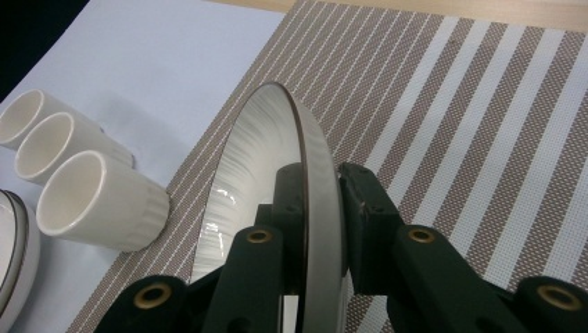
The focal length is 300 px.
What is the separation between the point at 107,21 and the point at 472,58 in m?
0.495

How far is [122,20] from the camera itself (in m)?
0.438

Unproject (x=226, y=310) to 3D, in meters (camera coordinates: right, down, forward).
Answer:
(-0.011, 0.024, 0.050)

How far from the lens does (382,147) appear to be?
216 mm

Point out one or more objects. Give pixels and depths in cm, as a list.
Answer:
- plate (264, 153): 17.4 cm

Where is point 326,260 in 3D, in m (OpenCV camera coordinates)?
(0.008, 0.023, 0.074)

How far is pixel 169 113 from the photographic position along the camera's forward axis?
314 millimetres

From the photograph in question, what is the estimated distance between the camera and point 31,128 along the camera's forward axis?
271mm

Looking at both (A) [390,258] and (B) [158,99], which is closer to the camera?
(A) [390,258]

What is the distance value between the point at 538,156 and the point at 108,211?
0.276 meters

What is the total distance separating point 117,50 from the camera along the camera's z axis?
0.407 meters

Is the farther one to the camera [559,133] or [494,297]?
[559,133]

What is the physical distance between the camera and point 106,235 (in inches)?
8.35

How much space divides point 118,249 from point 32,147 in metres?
0.125

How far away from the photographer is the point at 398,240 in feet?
0.224

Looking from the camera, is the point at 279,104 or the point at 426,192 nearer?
the point at 279,104

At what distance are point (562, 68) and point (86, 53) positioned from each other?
1.783ft

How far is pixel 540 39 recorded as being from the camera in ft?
0.684
